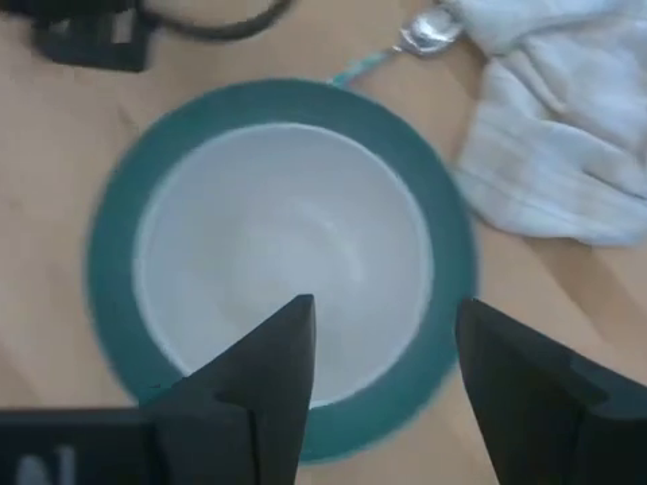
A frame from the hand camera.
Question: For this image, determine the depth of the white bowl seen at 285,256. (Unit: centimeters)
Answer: 28.3 cm

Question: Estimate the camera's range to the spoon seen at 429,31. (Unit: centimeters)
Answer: 35.2 cm

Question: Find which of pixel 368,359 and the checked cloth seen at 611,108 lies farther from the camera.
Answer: the checked cloth seen at 611,108

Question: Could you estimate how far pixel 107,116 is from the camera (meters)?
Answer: 0.313 m

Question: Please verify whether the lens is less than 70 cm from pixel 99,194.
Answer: yes

